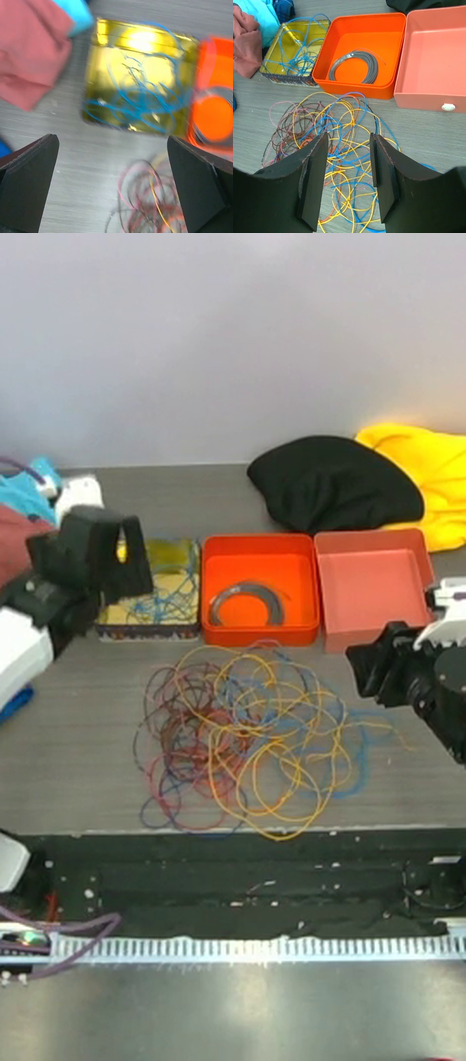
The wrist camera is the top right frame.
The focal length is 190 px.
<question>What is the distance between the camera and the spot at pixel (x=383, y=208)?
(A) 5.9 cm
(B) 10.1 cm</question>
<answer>B</answer>
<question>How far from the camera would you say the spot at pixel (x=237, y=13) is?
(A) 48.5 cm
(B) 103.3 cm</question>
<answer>A</answer>
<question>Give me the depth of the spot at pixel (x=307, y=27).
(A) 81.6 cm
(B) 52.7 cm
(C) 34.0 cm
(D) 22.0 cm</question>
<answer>B</answer>
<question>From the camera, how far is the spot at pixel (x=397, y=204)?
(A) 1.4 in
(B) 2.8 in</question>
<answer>B</answer>
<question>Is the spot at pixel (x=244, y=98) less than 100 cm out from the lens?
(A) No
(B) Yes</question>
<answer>B</answer>
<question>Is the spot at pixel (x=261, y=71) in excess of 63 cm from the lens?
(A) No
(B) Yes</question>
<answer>A</answer>
